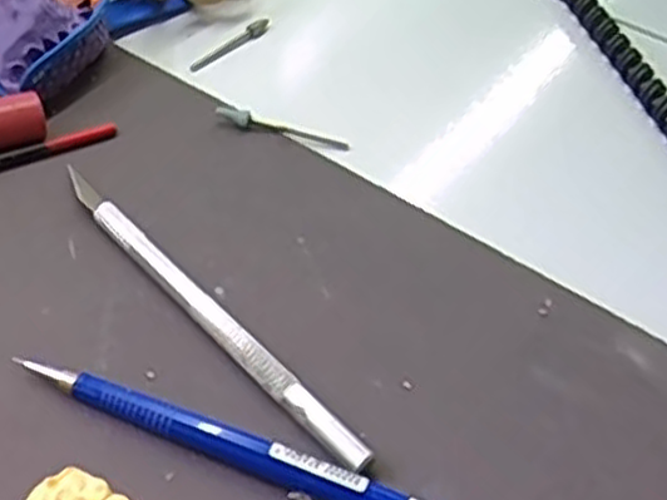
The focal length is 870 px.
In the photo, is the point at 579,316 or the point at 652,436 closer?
the point at 652,436

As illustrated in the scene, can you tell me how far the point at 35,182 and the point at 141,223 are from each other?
0.042m

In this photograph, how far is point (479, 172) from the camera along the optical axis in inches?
19.86

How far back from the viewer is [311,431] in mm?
228

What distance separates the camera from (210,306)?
0.247 m

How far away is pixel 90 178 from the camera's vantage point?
0.282 m

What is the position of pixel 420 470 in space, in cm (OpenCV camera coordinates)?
(2.2, 5.6, 22.9)

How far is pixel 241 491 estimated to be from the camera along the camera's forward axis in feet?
0.714

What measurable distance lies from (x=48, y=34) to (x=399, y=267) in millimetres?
156

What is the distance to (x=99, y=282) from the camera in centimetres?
25.6

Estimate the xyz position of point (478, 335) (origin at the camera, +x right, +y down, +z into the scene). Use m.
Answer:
(0.042, 0.025, 0.262)

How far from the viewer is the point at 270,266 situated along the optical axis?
26.9cm

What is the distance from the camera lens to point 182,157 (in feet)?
0.973

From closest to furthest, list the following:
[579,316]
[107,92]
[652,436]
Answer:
[652,436], [579,316], [107,92]

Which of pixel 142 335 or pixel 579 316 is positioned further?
pixel 579 316

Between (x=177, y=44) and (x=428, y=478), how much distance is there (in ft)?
0.669

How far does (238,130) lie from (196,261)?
0.214 ft

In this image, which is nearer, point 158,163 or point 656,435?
point 656,435

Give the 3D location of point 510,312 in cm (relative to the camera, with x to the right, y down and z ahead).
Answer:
(5.3, 1.9, 27.0)

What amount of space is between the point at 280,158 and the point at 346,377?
91 millimetres

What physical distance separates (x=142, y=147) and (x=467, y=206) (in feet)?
0.866

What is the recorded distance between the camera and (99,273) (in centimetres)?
25.9

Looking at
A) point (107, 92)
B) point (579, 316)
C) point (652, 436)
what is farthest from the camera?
point (107, 92)
